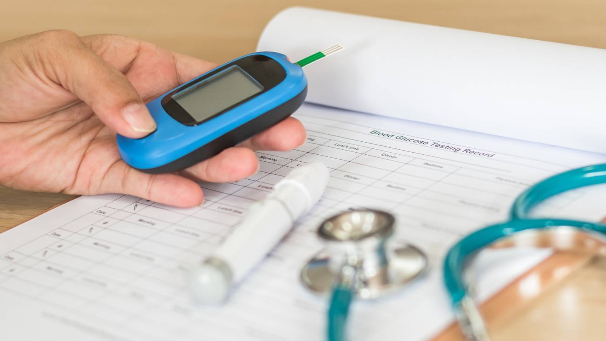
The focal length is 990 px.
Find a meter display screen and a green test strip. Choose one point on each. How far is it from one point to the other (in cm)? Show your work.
Meter display screen: pixel (217, 93), depth ~ 46.9 cm
Green test strip: pixel (318, 55), depth ~ 50.6 cm
Gap in the image plane ~ 5.4 cm
Depth gap = 50.6 - 46.9 = 3.7 cm
Total distance = sqrt(gap in the image plane**2 + depth gap**2) = sqrt(5.4**2 + 3.7**2) = 6.5 cm
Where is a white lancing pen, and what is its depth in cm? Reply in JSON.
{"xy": [258, 232], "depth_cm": 39.5}
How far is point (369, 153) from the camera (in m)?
0.49
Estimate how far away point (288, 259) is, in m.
0.41
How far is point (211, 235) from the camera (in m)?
0.43
